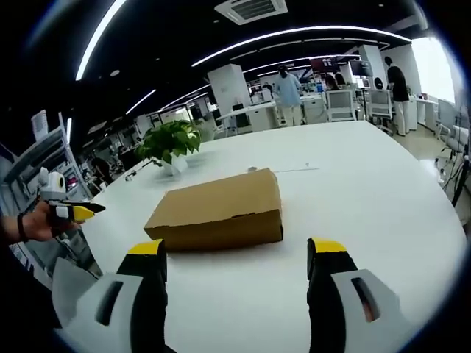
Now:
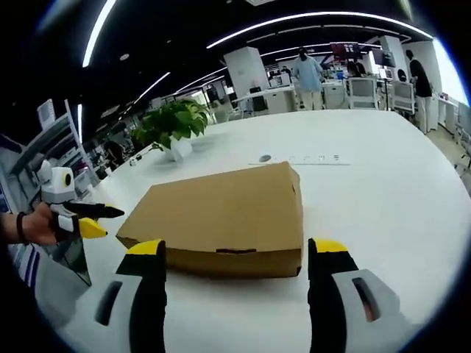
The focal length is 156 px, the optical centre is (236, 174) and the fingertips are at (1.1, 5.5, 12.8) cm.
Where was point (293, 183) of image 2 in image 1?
[274, 180]
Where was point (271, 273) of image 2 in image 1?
[261, 240]
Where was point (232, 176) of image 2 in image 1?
[225, 181]
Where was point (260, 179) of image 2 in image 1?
[247, 181]
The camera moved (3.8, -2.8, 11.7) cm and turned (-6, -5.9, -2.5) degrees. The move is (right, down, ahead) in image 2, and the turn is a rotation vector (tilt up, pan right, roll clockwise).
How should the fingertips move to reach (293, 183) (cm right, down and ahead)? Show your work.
In image 1: (274, 180)
Lens distortion: small
With the camera's turn undone = (274, 180) rotated by (6, 5.9, 2.5) degrees = (292, 166)
Shift in y = 166 - 183 = -17 px
Pixels from centre = 166 - 174 = -8 px
Depth = (focal length * move down - pixels from centre * move ahead) / shift = (156 * (-2.8) - (-8) * 11.7) / (-17) = (-436.8 - (-93.6)) / (-17) = -343.2 / (-17) = 20.2 cm
Right of the camera ≈ 7.8 cm
Down from the camera ≈ 1.3 cm
Offset = (right, down, depth) - fingertips = (7.8, 1.3, 20.2) - (1.1, 5.5, 12.8) = (6.7, -4.2, 7.4) cm
Between the fingers? no
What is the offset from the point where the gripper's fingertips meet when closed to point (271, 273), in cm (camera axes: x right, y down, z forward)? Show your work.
In image 1: (261, 240)
Lens distortion: too large to triangulate
Depth by eye ≈ 15.7 cm
Right of the camera ≈ 4.3 cm
Down from the camera ≈ 12.0 cm
Offset = (right, down, depth) - fingertips = (4.3, 12.0, 15.7) - (1.1, 5.5, 12.8) = (3.2, 6.5, 2.9) cm
Between the fingers? no
